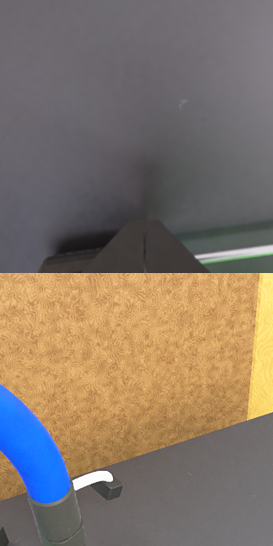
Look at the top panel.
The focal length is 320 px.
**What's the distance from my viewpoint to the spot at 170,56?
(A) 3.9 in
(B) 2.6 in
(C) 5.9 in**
(A)

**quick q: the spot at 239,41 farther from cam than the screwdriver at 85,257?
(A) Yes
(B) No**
(B)

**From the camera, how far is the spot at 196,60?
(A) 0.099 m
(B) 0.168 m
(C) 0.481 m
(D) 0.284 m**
(A)

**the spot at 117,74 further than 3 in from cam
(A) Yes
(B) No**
(A)

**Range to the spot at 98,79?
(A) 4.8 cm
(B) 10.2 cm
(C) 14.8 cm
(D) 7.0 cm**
(B)

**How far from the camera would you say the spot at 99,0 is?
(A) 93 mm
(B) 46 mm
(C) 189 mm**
(A)

